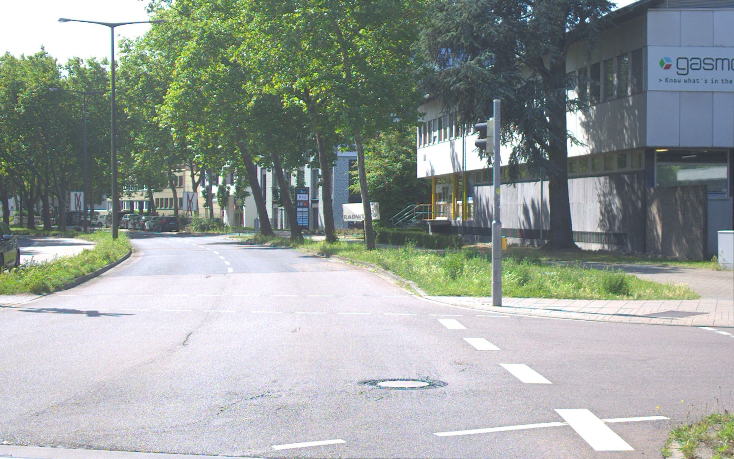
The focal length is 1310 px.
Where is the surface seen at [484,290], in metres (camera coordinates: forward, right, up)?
(23.78, 2.18, -1.19)

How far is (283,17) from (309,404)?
33397mm

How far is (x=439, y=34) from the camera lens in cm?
4558

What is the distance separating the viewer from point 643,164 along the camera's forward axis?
47.9 metres

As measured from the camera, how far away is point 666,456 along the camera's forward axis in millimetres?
8264

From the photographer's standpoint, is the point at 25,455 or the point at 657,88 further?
the point at 657,88

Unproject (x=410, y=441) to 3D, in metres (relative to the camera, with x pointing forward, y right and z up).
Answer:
(8.71, 0.30, -1.43)

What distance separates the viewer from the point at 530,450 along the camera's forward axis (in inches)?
332

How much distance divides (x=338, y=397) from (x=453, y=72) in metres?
36.5

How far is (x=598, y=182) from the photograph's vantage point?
52.9 meters

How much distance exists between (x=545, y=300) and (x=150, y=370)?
463 inches

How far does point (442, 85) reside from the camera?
45.1m

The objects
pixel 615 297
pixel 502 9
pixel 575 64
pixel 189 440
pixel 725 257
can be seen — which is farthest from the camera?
pixel 575 64

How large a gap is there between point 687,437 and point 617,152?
43.0 metres

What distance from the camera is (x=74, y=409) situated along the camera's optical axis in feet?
32.9

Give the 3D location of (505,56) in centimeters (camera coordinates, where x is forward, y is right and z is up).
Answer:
(5150, 554, 657)

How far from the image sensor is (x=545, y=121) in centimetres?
4338

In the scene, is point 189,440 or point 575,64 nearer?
point 189,440

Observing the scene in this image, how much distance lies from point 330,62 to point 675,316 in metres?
26.7

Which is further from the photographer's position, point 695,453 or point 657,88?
point 657,88

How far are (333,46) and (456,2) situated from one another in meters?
6.28

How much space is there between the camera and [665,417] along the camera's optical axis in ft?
31.1

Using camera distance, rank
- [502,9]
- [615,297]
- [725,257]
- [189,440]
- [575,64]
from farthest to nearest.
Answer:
[575,64] > [502,9] > [725,257] > [615,297] > [189,440]
